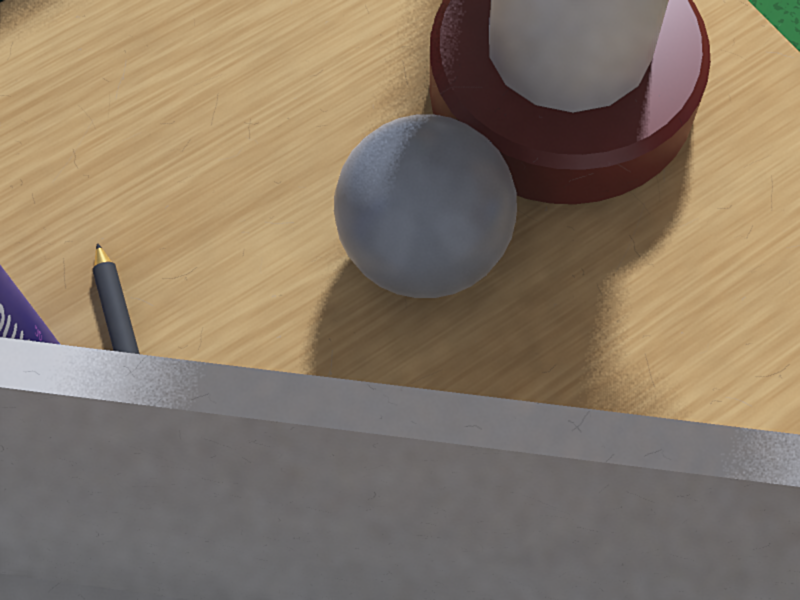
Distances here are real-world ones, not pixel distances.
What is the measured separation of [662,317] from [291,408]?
0.888 ft

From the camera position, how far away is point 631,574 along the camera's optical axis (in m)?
0.286

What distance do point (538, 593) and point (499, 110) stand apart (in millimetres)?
201

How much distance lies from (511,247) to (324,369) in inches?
3.44

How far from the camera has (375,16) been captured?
0.518 metres

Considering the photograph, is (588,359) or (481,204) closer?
(481,204)

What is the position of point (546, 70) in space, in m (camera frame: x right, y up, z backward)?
(0.053, 0.083, -0.435)

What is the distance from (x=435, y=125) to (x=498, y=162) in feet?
0.085

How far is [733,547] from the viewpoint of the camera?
0.250 meters

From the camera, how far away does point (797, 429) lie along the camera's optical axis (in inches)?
17.26

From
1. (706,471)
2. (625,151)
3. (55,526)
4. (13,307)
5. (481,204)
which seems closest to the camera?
(706,471)

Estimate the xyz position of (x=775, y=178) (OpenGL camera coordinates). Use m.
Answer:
(0.149, 0.048, -0.480)

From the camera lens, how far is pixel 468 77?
0.462 m

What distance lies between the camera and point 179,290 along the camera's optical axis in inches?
18.41

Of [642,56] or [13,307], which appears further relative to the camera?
[642,56]

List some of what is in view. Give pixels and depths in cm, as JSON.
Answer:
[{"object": "ball", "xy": [425, 206], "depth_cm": 40.8}]

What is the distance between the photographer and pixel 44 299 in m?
0.467

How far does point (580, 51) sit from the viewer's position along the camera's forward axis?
0.420m
